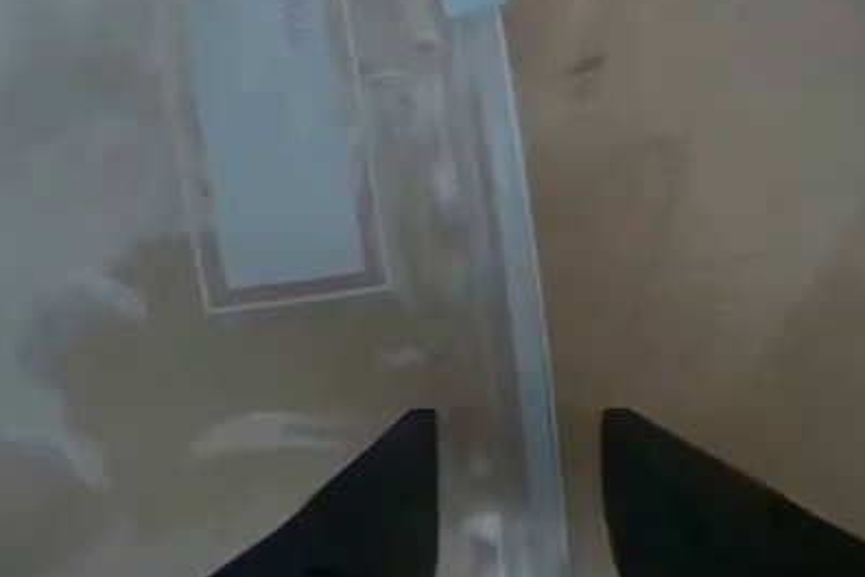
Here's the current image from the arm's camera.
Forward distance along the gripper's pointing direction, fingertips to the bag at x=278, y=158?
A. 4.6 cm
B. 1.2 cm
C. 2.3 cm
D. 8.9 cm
B

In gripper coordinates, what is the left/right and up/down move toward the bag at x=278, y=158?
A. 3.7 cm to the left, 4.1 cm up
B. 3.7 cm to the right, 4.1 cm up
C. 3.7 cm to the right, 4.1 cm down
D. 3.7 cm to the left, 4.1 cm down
A

